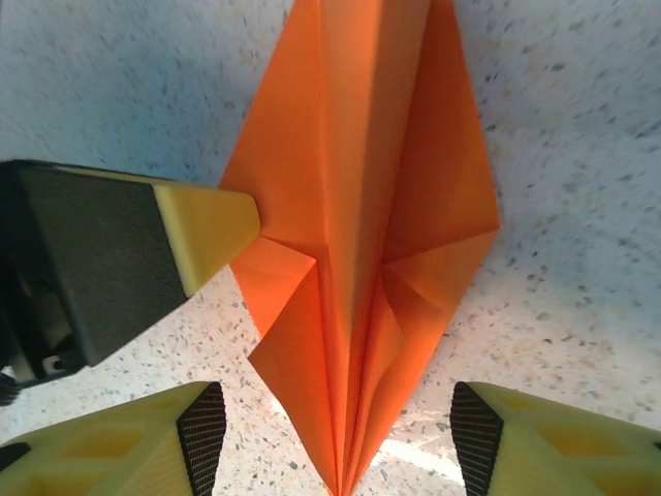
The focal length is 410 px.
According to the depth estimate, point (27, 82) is 257 millimeters from the camera.
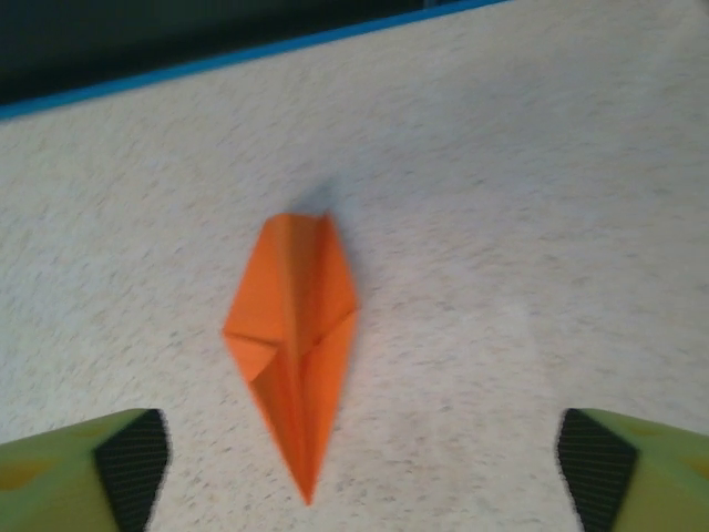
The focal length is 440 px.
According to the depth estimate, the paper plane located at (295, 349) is 283 millimeters from the camera.
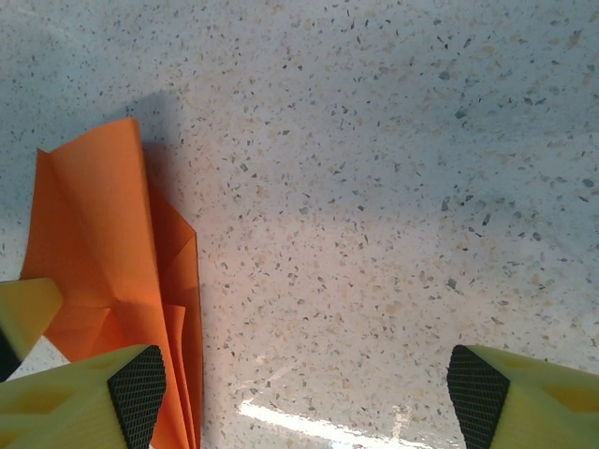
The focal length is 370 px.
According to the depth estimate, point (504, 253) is 139 millimeters from the camera.
